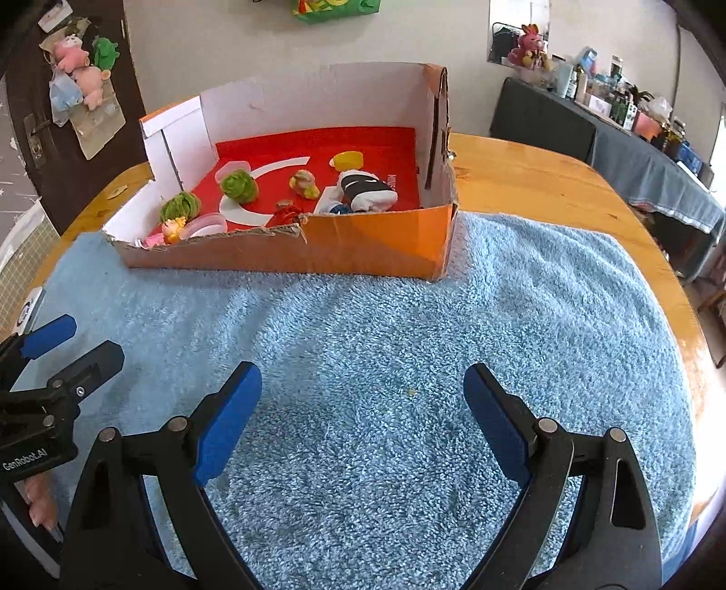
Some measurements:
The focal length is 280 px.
> Measure how far the black-and-white roll near (367,191) and the towel near (408,363) are from each other.
4.6 in
> How far is it from point (247,140) over to point (235,194)?
4.5 in
> Looking at this photo, what's the depth of the black-and-white roll near (367,191)?
7.3 in
> Quick one: depth of point (377,115)?
10.0 in
> From where this photo was taken, how far away is the towel near (408,363)?
5.7 in
> Give me the direct distance from point (377,115) to point (439,461).
11.9 in
> Does point (350,245) fall at a range of less than 4 in from the camera? Write 1 for yes and 0 for no.
0
> Tell me the distance from the camera to point (235,194).
8.3 in
